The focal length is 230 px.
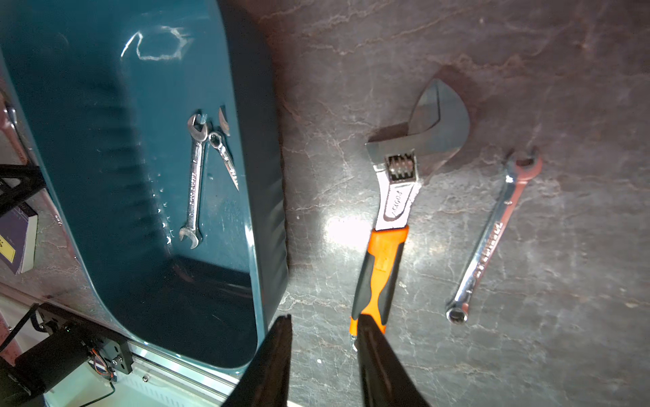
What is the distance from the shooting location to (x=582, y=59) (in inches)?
4.35

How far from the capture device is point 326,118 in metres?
0.16

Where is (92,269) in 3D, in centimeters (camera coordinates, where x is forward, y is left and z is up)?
(18.7, 18.8, -5.3)

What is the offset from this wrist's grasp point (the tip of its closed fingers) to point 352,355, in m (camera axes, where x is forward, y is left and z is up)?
(0.122, -0.029, -0.087)

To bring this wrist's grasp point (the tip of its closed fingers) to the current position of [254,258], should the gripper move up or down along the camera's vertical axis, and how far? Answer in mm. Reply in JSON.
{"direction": "up", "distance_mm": 21}

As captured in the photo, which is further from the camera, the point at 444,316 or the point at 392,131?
the point at 444,316

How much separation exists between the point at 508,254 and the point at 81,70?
1.057ft

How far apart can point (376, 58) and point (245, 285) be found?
0.21 meters

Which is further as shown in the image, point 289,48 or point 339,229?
point 339,229

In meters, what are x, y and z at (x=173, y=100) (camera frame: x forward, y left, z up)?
(0.186, 0.121, 0.076)

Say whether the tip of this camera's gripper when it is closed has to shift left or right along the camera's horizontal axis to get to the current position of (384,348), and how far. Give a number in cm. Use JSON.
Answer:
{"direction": "right", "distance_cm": 2.0}

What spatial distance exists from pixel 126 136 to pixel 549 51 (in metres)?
0.30

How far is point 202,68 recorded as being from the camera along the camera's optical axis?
170 mm

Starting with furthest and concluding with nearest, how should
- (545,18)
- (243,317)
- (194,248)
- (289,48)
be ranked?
(194,248) > (243,317) > (289,48) > (545,18)

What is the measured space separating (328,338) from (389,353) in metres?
0.17

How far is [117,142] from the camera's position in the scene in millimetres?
193

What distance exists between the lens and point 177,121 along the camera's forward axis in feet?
0.63

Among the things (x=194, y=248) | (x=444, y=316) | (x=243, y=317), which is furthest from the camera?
(x=194, y=248)

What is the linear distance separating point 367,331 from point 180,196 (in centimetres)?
20.6

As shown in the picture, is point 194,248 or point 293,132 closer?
point 293,132

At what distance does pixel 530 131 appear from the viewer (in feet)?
0.41

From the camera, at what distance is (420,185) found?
5.60 inches

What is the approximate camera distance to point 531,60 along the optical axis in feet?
0.38

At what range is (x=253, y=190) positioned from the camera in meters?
0.12

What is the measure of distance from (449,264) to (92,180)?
0.918 feet

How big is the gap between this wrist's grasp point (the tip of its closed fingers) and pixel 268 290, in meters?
0.06

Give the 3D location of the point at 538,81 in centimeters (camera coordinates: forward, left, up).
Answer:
(11.8, -11.3, 5.8)
